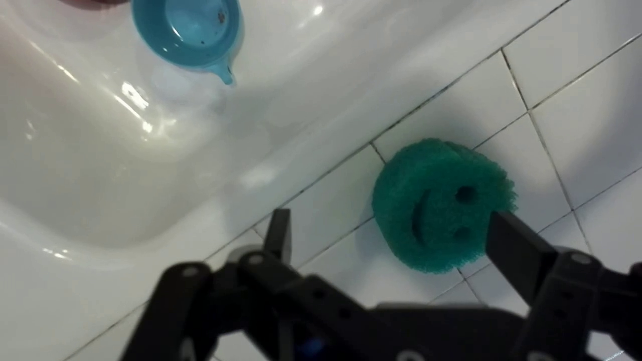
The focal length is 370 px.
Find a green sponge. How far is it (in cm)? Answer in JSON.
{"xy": [443, 207], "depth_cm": 25.4}
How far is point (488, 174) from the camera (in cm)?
25.0
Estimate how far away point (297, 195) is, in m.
0.284
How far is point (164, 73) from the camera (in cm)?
41.5
